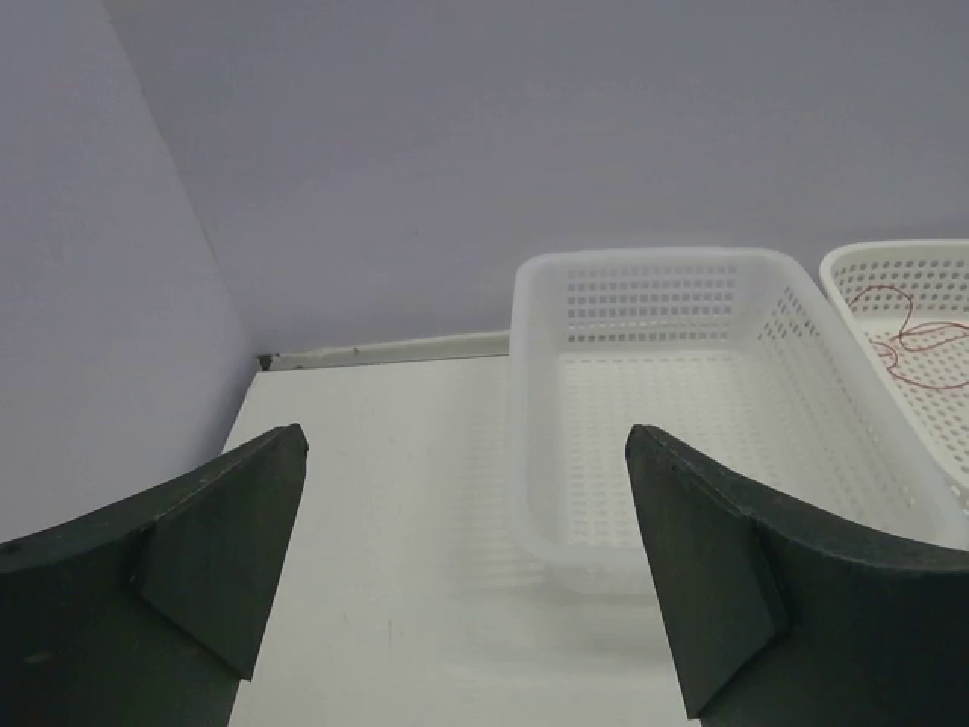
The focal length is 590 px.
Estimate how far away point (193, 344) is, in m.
0.559
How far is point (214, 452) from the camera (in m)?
0.581
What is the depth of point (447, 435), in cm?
55.3
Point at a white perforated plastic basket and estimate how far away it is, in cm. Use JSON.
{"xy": [718, 347], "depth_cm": 60.4}
